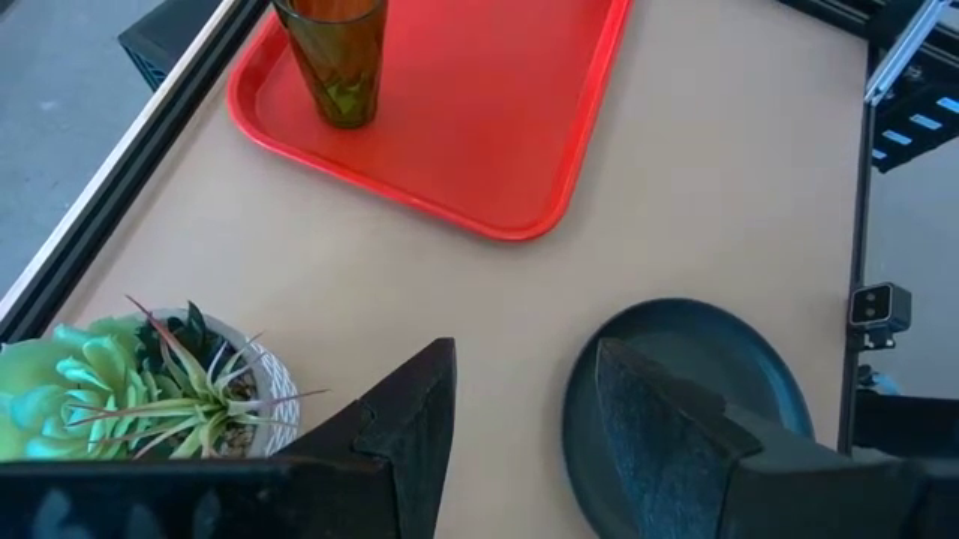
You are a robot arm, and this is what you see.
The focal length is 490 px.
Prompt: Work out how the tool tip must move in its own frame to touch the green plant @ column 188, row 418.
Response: Left by 17.1 centimeters / down by 10.7 centimeters / forward by 12.2 centimeters

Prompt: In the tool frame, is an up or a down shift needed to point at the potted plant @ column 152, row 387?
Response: Down

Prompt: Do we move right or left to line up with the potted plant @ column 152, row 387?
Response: Left

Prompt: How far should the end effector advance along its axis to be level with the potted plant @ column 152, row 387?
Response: 12.8 centimeters

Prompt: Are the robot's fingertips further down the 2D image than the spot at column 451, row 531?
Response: No

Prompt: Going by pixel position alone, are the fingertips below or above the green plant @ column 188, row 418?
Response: Above

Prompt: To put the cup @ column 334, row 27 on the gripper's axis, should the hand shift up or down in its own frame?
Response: Up

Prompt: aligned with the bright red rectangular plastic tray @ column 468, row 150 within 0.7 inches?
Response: No

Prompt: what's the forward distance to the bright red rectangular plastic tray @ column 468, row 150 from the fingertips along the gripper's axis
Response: 43.2 centimeters

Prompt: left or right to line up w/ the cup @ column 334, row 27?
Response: Left

